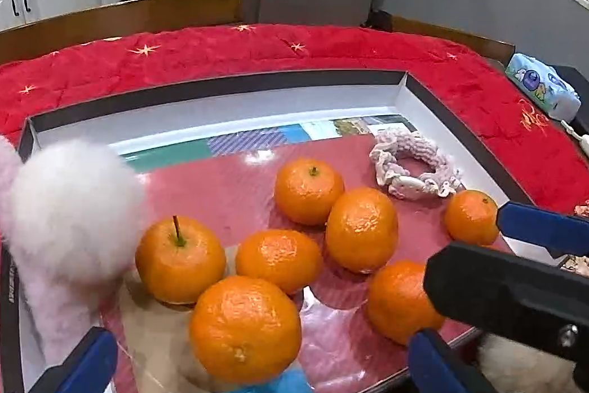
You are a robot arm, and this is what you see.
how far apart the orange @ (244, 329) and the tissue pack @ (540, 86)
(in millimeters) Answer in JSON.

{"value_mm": 630}

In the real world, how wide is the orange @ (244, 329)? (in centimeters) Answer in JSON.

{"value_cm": 4.2}

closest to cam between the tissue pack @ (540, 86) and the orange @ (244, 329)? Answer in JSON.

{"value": "orange"}

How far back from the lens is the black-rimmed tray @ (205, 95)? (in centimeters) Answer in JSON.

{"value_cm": 22.5}

